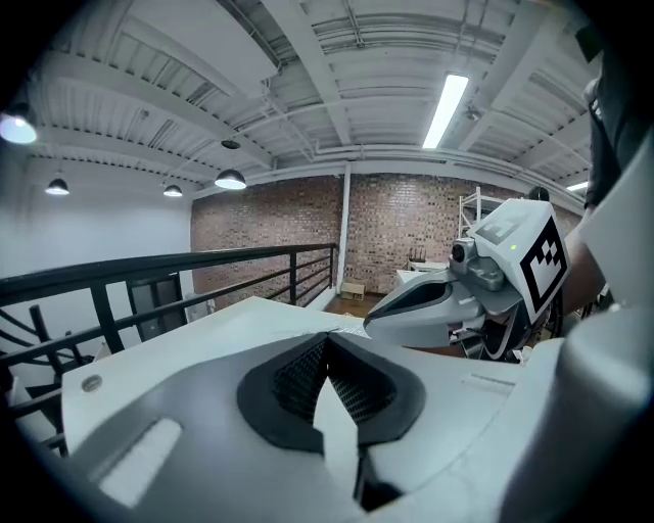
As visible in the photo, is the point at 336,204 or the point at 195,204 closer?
the point at 336,204

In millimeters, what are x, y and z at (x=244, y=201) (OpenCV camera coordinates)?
(-2185, -1548, 3751)

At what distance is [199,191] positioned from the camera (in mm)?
4265

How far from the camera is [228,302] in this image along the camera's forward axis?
4366 mm

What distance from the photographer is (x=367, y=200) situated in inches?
109.81

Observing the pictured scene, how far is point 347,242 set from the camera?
299.1 cm

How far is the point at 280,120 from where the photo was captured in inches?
68.37

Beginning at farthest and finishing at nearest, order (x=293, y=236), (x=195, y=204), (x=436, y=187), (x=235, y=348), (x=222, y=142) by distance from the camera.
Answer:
(x=195, y=204) → (x=293, y=236) → (x=436, y=187) → (x=222, y=142) → (x=235, y=348)

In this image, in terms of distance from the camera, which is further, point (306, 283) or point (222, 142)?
point (306, 283)

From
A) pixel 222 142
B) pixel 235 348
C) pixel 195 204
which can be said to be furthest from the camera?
pixel 195 204

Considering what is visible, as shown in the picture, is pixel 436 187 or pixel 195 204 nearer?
pixel 436 187

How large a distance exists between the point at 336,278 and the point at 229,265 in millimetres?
3240

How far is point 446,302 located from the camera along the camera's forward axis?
0.11 metres

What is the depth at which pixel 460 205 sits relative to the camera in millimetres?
2215

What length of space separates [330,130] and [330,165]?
683mm

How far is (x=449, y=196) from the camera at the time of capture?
2.30 metres

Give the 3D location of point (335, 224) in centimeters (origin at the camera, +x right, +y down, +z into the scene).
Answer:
(19.2, -70.0, 304.3)

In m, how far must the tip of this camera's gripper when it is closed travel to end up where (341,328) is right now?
0.46

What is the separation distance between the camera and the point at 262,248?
1.07 m

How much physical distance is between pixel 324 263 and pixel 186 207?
18.563 feet

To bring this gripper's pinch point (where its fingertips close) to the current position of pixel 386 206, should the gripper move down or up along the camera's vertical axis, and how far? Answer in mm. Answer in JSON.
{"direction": "up", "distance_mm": 1028}

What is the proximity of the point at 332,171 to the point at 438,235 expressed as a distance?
2.39 metres

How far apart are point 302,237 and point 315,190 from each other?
1038 millimetres

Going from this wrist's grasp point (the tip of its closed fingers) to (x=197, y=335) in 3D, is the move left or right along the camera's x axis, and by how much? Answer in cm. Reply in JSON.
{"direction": "left", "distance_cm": 40.6}

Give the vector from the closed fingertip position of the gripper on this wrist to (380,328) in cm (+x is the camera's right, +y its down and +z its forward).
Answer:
(4.3, 1.2, 2.4)

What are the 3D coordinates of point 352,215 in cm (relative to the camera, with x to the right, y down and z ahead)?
(50.2, -85.6, 290.8)

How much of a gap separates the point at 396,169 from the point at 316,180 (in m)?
1.63
